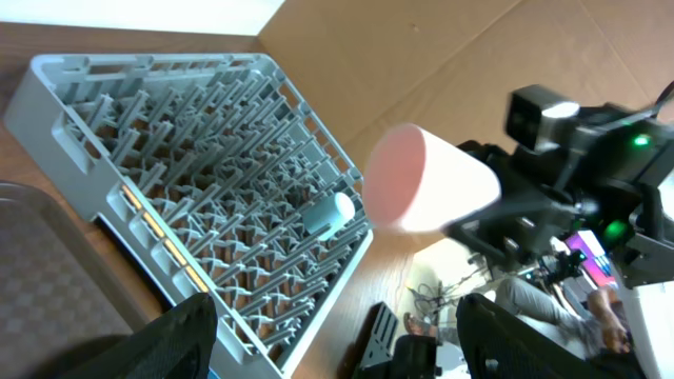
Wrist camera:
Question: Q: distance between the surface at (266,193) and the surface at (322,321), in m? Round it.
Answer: 0.26 meters.

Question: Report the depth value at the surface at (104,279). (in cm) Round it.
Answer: 39 centimeters.

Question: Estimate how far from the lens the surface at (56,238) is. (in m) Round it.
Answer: 0.38 meters.

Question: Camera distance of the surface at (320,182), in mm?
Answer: 804 millimeters.

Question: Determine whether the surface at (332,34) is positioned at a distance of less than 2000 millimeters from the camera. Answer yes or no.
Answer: Yes.

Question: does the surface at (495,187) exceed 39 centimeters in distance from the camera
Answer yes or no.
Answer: No.

